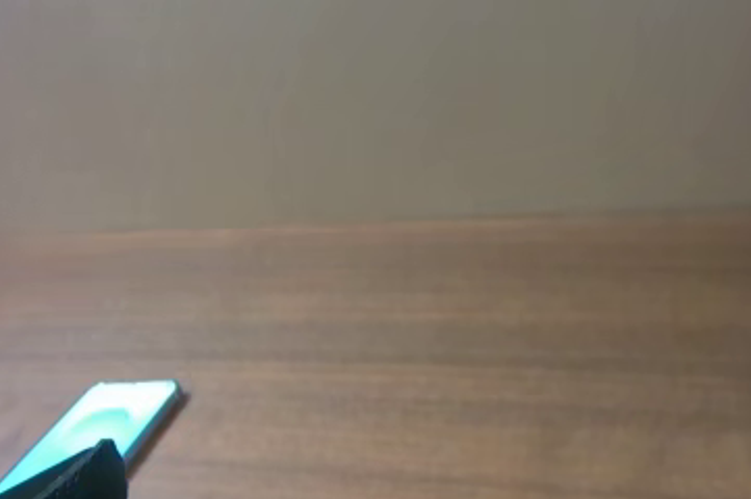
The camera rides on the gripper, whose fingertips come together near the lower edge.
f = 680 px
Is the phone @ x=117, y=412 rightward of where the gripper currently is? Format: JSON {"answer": false}
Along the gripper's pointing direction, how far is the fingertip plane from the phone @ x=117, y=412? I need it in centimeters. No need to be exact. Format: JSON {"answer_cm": 26}
